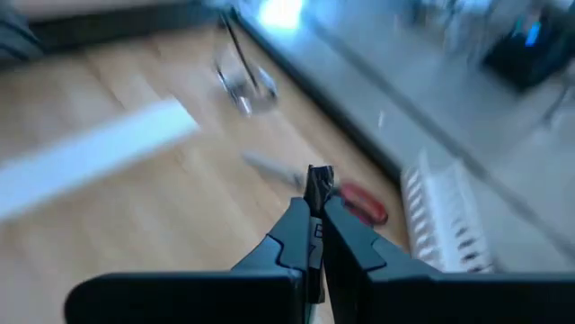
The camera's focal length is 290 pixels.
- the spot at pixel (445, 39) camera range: 282.5 centimetres
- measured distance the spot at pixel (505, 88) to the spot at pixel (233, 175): 307.9 centimetres
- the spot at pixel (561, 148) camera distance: 227.4 centimetres
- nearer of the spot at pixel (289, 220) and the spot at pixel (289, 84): the spot at pixel (289, 220)
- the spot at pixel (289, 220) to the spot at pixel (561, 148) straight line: 307.5 centimetres
